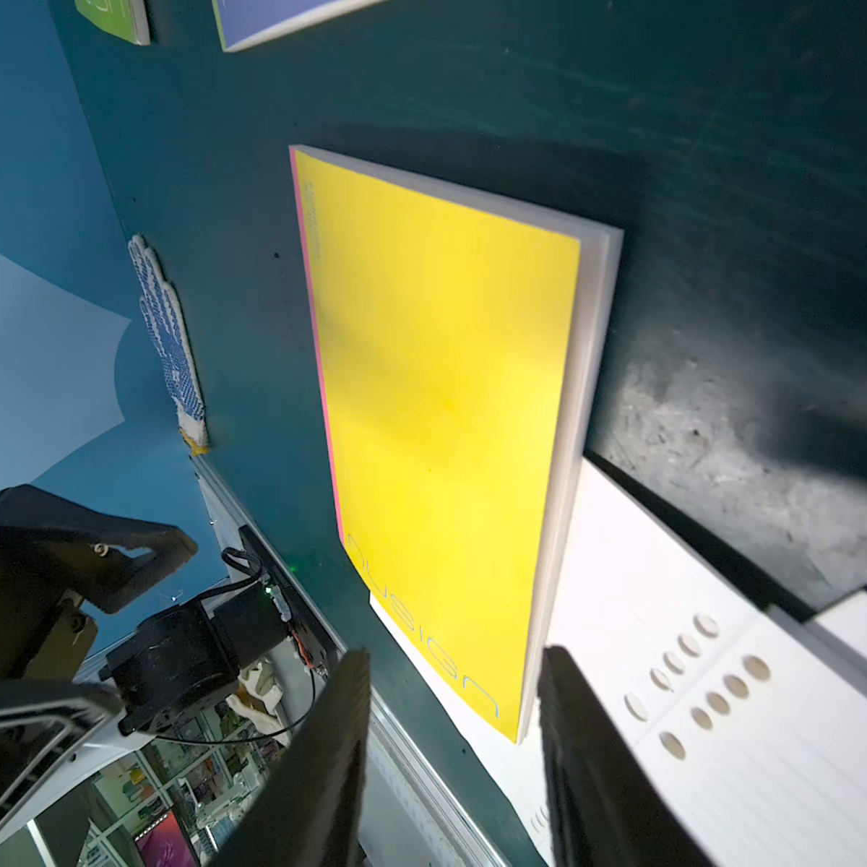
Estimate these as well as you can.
Along the tool axis, the notebook seen at <441, 420> sits beyond the tool tip by nine centimetres.
In my own camera frame, to point at the notebook seen at <441, 420> I have to go up.
